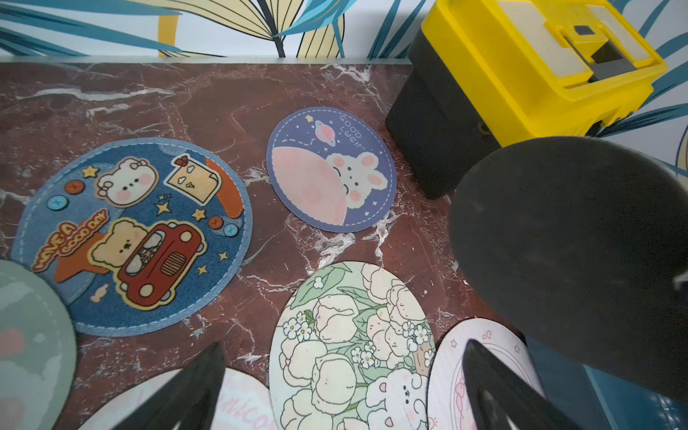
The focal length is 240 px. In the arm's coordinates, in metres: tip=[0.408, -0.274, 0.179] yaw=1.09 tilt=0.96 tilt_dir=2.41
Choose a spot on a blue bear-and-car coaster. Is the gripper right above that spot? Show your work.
Blue bear-and-car coaster: pixel (134, 234)
Where the gripper would land: (288, 343)
Offset right in the picture ≈ -0.148 m
Offset up in the picture ≈ 0.085 m
Picture right, in the arm's axes = (cos(yaw), sin(yaw)) = (cos(1.09), sin(1.09)) = (0.462, 0.887)
Picture up, in the arm's axes = (-sin(yaw), cos(yaw)) = (-0.887, 0.462)
Move = offset right × picture right + offset up × picture up = -0.148 × (0.462, 0.887) + 0.085 × (-0.887, 0.462) = (-0.144, -0.092) m
New position = tip + move = (0.408, -0.274) + (-0.144, -0.092) = (0.264, -0.366) m
Length of the move = √((-0.144)² + (-0.092)²) = 0.171 m
Lined up (within 0.02 m)? 0.171 ≥ 0.02, so no
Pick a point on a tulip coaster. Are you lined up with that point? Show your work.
Tulip coaster: pixel (353, 342)
Where the gripper would land: (288, 343)
Offset right in the picture ≈ 0.065 m
Offset up in the picture ≈ 0.000 m
Picture right, in the arm's axes = (cos(yaw), sin(yaw)) = (cos(1.09), sin(1.09)) = (0.462, 0.887)
Picture up, in the arm's axes = (-sin(yaw), cos(yaw)) = (-0.887, 0.462)
Move = offset right × picture right + offset up × picture up = 0.065 × (0.462, 0.887) + 0.000 × (-0.887, 0.462) = (0.030, 0.058) m
New position = tip + move = (0.408, -0.274) + (0.030, 0.058) = (0.438, -0.216) m
Length of the move = √(0.030² + 0.058²) = 0.065 m
Lined up (within 0.02 m)? 0.065 ≥ 0.02, so no
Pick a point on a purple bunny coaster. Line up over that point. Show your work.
Purple bunny coaster: pixel (331, 168)
Where the gripper would land: (288, 343)
Offset right in the picture ≈ 0.038 m
Offset up in the picture ≈ 0.191 m
Picture right, in the arm's axes = (cos(yaw), sin(yaw)) = (cos(1.09), sin(1.09)) = (0.462, 0.887)
Picture up, in the arm's axes = (-sin(yaw), cos(yaw)) = (-0.887, 0.462)
Move = offset right × picture right + offset up × picture up = 0.038 × (0.462, 0.887) + 0.191 × (-0.887, 0.462) = (-0.152, 0.122) m
New position = tip + move = (0.408, -0.274) + (-0.152, 0.122) = (0.256, -0.152) m
Length of the move = √((-0.152)² + 0.122²) = 0.195 m
Lined up already (within 0.02 m)? 0.195 ≥ 0.02, so no
